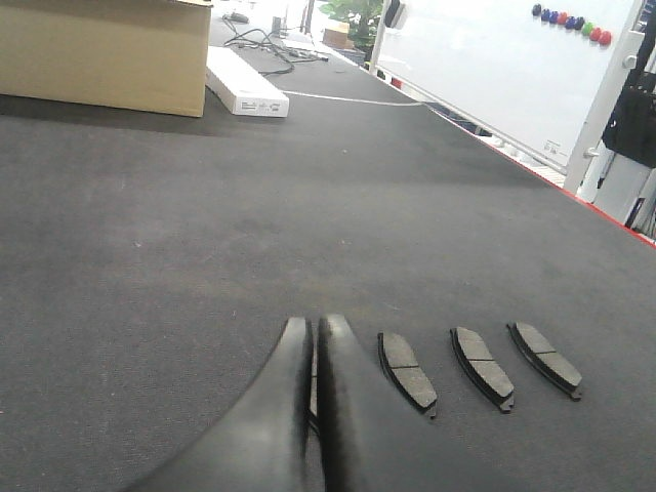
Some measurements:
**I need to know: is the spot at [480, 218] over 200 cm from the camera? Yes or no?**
No.

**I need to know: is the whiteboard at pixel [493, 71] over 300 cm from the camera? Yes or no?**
No.

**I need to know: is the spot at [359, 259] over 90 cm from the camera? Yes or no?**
No.

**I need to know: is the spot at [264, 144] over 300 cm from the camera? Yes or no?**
No.

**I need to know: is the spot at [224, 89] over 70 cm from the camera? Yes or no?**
Yes.

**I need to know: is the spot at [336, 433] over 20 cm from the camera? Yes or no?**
No.

